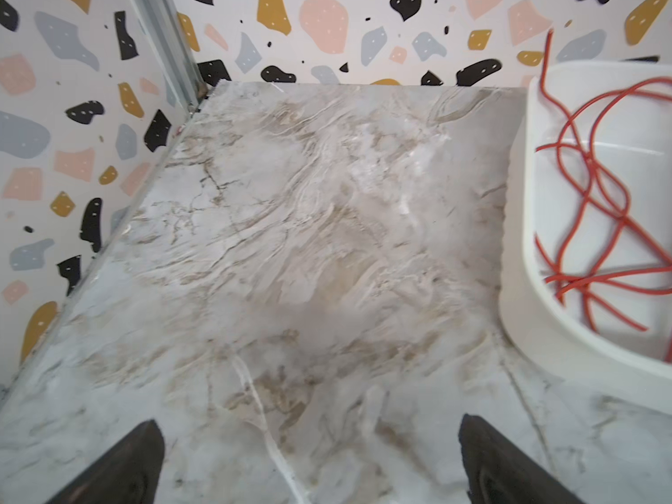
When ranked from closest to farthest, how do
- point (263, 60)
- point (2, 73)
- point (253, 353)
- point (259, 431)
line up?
point (259, 431)
point (253, 353)
point (2, 73)
point (263, 60)

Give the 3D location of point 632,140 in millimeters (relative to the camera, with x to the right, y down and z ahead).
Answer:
(249, -88, 282)

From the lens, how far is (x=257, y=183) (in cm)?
30.2

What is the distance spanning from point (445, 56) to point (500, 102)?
0.269ft

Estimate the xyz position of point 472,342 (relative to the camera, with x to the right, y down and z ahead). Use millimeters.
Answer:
(91, 58, 208)

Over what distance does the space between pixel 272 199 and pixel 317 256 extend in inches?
3.10

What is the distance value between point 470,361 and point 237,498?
0.163 metres

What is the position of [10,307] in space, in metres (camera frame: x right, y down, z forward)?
(-0.292, 0.045, 0.244)

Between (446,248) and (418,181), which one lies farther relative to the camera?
(418,181)

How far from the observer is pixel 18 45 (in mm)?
240

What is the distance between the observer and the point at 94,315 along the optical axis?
22.8 centimetres

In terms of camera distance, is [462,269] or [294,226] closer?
[462,269]

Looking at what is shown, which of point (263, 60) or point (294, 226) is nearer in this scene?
point (294, 226)

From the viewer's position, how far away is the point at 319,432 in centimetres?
18.0

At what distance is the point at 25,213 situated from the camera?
25.2 cm

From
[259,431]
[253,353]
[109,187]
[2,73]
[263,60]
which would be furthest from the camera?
[263,60]

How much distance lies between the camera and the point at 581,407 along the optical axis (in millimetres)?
186

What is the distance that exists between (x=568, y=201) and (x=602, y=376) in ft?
0.507

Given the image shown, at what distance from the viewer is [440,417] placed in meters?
0.184

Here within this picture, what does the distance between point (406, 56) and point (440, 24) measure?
4.4 cm

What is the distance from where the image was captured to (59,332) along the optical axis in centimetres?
22.1

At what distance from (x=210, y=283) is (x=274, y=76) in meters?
0.306

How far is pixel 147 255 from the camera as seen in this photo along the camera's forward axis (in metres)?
0.259
